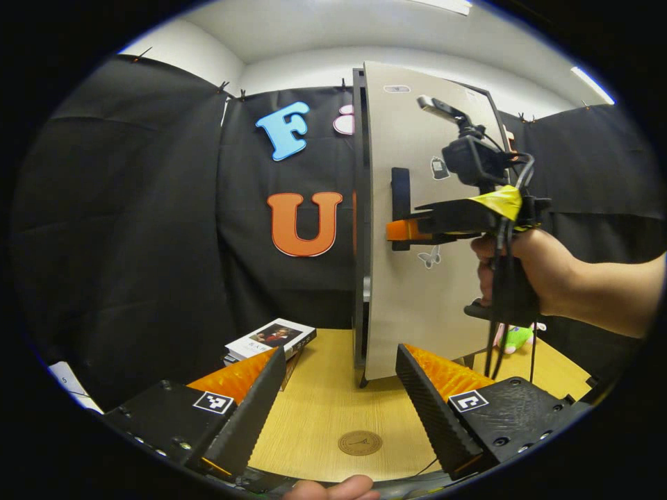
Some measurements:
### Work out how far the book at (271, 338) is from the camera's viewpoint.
605 mm

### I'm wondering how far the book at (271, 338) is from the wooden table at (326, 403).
273 mm

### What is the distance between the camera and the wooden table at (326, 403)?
457 mm

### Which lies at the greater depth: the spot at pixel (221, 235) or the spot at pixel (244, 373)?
The spot at pixel (221, 235)

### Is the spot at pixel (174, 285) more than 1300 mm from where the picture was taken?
No

